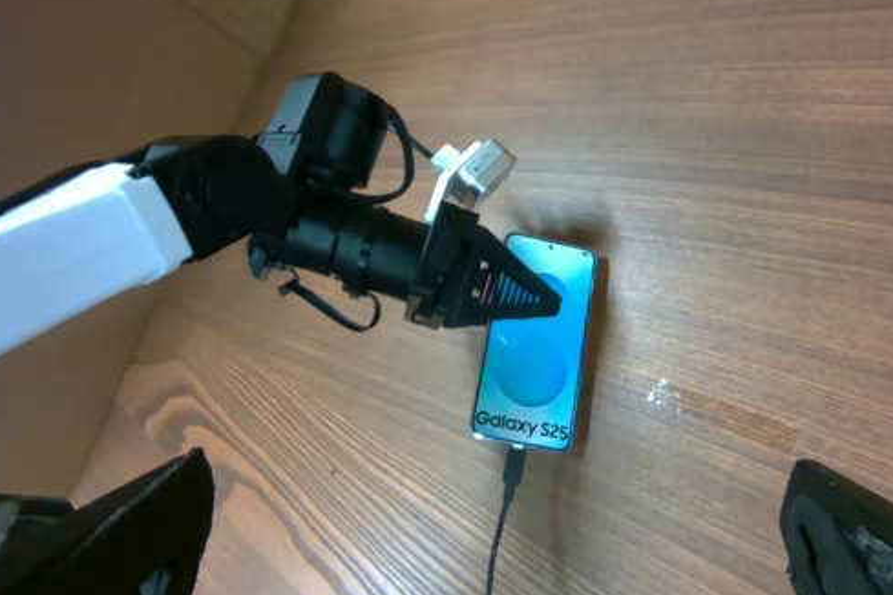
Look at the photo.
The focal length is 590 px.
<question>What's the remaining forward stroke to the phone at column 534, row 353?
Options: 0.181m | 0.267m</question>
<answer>0.267m</answer>
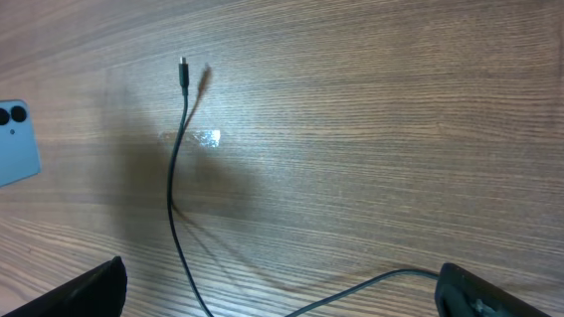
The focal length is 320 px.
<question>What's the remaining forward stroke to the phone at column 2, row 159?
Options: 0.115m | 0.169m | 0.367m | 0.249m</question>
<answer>0.169m</answer>
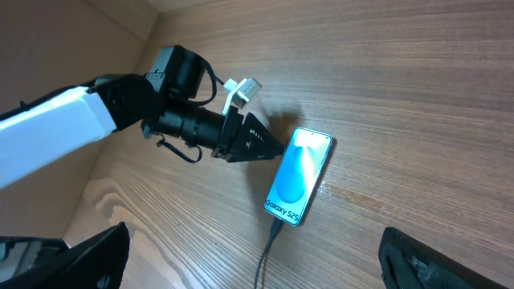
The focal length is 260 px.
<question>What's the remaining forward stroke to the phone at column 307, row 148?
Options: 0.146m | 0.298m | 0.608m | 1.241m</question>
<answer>0.298m</answer>
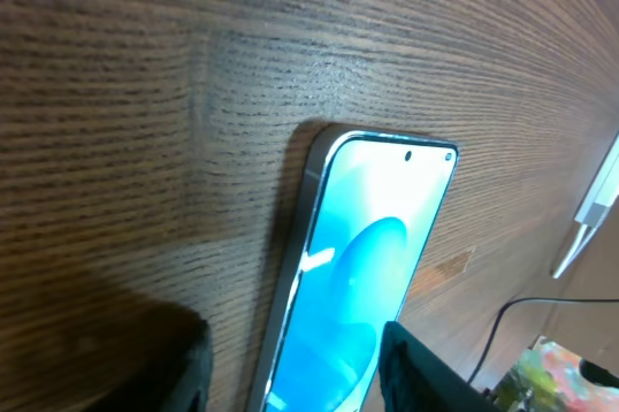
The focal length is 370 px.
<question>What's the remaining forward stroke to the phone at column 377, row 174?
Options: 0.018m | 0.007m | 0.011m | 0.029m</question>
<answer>0.029m</answer>
